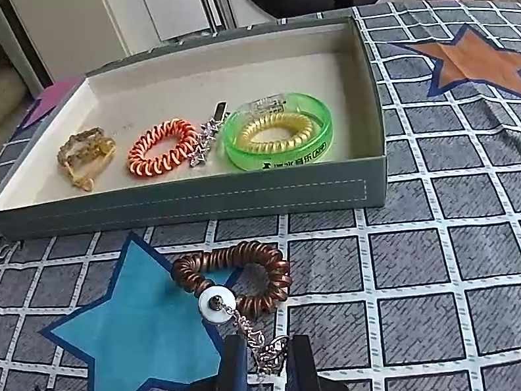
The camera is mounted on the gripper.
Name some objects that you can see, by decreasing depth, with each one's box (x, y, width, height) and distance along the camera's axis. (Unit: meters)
1. gold bracelet: [57, 128, 59, 64], 0.311 m
2. green bangle: [220, 93, 113, 77], 0.278 m
3. red striped coil bracelet: [127, 118, 72, 60], 0.274 m
4. gold bracelet: [235, 111, 81, 44], 0.267 m
5. brown beaded bracelet: [172, 241, 119, 79], 0.195 m

